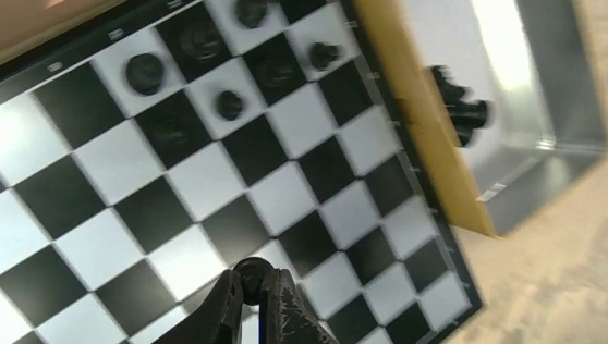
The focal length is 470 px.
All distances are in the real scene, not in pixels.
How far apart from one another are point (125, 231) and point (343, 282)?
13.2cm

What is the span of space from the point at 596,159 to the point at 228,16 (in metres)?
0.258

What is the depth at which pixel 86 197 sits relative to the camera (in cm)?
22.1

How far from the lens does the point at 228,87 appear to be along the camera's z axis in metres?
0.244

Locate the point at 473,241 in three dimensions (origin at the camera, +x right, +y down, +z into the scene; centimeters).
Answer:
(12.4, 5.1, 34.6)

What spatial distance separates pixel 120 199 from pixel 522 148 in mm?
282

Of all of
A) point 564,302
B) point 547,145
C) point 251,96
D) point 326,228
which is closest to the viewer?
point 251,96

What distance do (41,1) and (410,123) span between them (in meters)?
0.203

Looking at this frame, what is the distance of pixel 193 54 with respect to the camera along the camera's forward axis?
0.234 metres

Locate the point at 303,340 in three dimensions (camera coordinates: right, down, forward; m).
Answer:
(0.000, 0.032, 0.086)

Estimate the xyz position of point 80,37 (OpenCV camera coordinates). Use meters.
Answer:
(-0.103, -0.062, 0.214)

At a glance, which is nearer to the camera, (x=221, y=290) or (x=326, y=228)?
(x=221, y=290)

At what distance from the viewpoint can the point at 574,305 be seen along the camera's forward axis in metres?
0.402

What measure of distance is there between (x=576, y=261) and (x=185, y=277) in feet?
1.079

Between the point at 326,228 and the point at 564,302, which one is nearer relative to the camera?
the point at 326,228

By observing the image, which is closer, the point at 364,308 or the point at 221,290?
the point at 221,290

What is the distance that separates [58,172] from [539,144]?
0.325 m

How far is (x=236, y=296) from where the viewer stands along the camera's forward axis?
113 mm

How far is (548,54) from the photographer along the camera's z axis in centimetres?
32.8

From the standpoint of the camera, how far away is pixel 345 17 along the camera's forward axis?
0.877 ft

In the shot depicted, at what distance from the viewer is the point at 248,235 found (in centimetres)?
25.7

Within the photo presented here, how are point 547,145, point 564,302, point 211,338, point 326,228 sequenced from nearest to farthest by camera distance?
point 211,338 < point 326,228 < point 547,145 < point 564,302

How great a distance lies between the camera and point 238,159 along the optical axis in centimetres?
25.0
